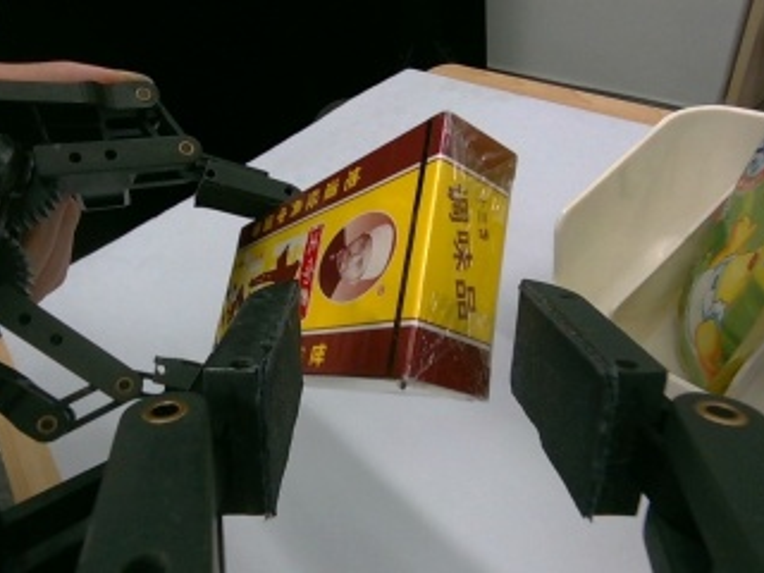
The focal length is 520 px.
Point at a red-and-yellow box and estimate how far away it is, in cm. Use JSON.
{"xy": [387, 239], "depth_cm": 11.5}
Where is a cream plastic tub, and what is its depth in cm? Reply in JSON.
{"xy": [626, 228], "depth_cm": 29.0}
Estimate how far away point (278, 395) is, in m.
0.074
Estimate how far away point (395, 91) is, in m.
0.580
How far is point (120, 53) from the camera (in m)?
1.196
